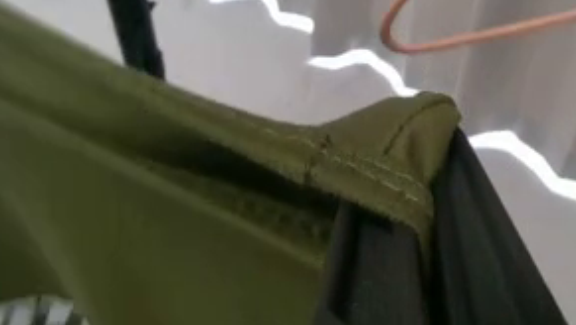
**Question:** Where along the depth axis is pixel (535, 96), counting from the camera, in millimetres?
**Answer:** It's 1282mm away.

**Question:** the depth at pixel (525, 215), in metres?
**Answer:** Its depth is about 1.299m.

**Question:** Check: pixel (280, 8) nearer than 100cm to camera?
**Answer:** no

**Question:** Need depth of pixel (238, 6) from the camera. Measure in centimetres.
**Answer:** About 178.9cm.

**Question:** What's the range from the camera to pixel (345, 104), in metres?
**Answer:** 1.511m.

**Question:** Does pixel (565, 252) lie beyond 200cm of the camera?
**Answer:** no

